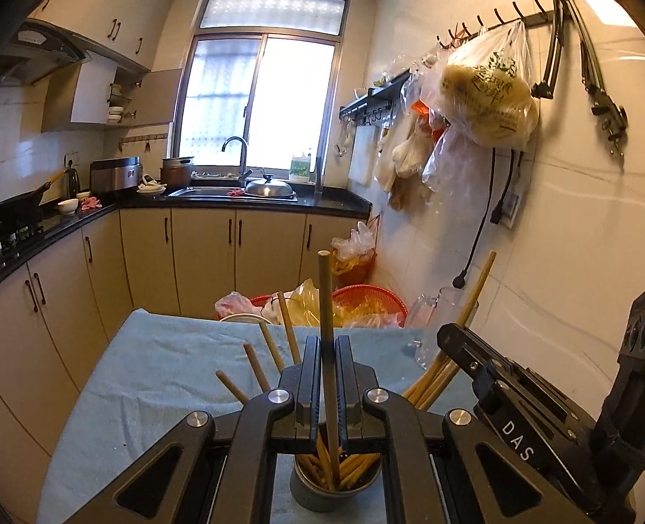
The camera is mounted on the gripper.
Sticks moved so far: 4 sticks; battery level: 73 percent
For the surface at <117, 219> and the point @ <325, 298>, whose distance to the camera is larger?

the surface at <117, 219>

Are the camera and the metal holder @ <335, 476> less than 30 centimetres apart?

yes

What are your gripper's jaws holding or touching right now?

A wooden stick, like a chopstick, is between my gripper's jaws.

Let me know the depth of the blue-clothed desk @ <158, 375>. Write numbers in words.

thirty-three centimetres

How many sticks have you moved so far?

I have moved 4 sticks so far.

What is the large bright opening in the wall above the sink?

A window

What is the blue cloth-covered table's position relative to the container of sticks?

Underneath the container

